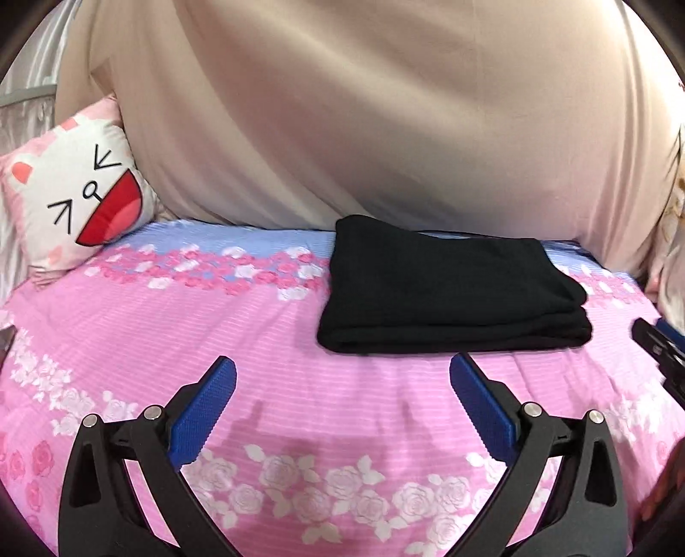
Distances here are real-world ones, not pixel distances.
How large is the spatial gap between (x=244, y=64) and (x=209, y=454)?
0.437 meters

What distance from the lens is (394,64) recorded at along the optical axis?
0.239m

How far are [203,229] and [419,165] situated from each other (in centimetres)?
40.7

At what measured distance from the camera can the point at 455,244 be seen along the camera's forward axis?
0.311 metres

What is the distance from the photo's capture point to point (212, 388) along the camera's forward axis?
0.088 metres

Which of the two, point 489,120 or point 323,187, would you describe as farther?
point 323,187

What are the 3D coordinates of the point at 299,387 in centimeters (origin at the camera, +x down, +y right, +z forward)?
(8.2, -3.1, 18.6)

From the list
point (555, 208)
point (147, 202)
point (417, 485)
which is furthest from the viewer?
point (147, 202)

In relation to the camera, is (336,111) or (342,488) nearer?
(342,488)

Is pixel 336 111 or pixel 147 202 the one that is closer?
pixel 336 111

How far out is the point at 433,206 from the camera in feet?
1.225

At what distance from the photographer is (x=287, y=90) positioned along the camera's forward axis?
0.275 meters

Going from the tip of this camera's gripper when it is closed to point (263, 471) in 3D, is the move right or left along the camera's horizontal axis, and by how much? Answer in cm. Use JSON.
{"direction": "left", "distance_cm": 4.6}

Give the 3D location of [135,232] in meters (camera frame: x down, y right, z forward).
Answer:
(-0.104, -0.466, 0.459)

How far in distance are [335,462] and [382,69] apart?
0.389 meters

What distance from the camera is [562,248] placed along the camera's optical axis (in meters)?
0.425

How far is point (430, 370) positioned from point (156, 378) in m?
0.234

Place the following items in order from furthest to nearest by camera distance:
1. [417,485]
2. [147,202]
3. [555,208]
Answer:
1. [147,202]
2. [555,208]
3. [417,485]

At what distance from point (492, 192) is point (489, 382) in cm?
34.4

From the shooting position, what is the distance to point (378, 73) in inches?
9.78

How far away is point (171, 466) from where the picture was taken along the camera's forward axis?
0.042m

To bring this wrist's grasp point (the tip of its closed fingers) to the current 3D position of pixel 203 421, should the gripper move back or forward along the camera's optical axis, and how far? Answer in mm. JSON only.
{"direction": "back", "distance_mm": 55}

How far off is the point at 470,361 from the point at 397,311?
4.41 inches

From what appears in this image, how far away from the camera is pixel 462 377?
0.098 m

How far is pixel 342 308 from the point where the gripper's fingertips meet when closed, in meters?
0.086

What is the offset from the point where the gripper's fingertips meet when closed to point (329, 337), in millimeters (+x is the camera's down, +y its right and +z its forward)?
(13, -9, 80)

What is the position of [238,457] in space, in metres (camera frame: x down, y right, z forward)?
(0.112, -0.064, 0.128)
